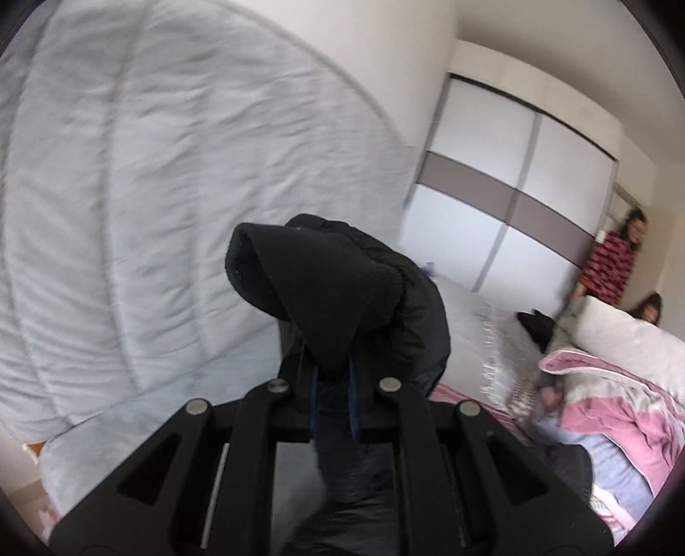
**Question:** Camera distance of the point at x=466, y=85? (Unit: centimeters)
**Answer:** 153.8cm.

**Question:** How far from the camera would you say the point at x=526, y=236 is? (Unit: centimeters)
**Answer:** 166.1cm.

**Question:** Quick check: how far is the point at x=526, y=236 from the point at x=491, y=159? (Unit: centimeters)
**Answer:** 67.0cm.

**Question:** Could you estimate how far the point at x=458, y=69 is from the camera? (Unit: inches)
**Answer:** 58.4in.

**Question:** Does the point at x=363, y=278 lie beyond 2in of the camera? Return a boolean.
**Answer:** True

